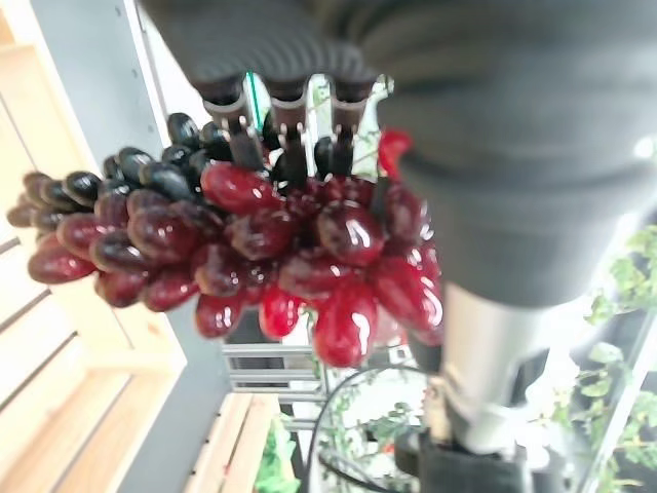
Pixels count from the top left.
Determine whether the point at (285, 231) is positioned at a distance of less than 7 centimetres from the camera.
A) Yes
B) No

B

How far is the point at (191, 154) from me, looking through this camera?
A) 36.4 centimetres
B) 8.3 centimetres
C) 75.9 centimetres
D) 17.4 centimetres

D

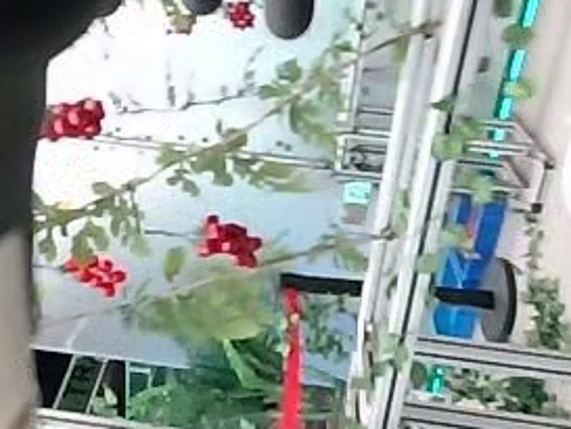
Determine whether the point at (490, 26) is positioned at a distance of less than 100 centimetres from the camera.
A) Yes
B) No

A

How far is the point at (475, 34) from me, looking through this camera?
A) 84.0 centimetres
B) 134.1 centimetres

A

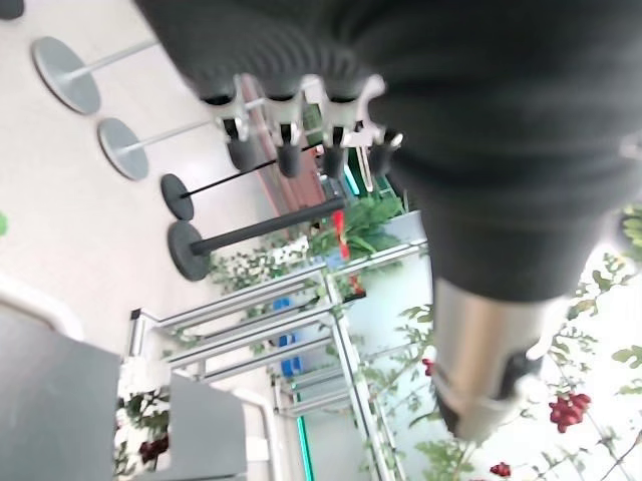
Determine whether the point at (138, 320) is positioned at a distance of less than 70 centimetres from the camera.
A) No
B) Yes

A

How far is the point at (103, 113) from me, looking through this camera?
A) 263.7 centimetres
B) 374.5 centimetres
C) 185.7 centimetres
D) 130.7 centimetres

D

